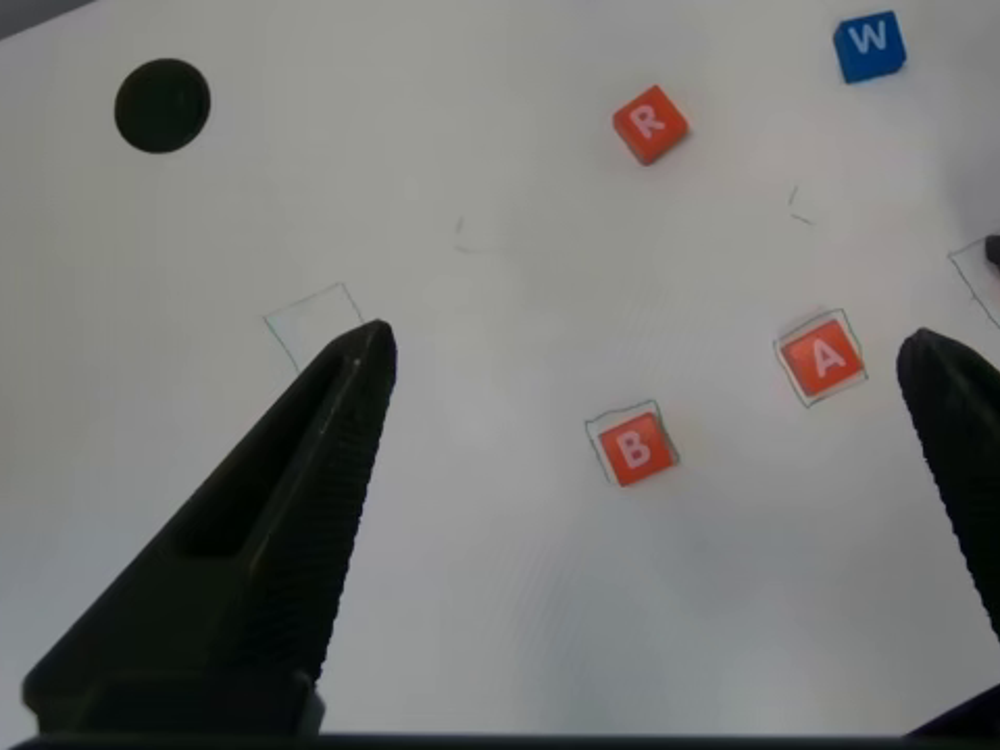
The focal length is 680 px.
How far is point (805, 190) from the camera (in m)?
0.368
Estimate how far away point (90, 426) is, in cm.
37.5
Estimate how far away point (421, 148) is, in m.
0.383
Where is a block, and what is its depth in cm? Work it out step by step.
Pixel: (651, 123)
Endpoints: (632, 102), (668, 148)
Size in the image = √((668 − 632)² + (148 − 102)²) = 58 px
Actual size ≈ 3.2 cm
Distance = focal length × actual size ÷ size in the image = 680 × 3.2 ÷ 58 = 37.5 cm
